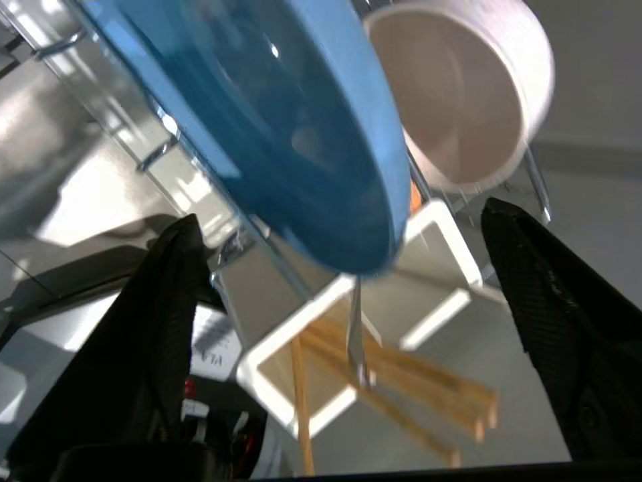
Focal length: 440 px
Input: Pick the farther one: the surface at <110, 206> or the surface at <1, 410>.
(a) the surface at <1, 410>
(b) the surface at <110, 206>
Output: (b)
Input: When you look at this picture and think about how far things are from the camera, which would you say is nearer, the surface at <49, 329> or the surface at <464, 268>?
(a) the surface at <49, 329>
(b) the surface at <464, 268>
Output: (b)
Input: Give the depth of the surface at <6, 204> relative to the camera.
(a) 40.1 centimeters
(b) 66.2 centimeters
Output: (b)
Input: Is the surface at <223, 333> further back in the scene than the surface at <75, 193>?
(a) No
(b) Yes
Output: (a)
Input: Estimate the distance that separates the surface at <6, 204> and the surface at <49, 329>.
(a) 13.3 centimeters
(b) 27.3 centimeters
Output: (b)
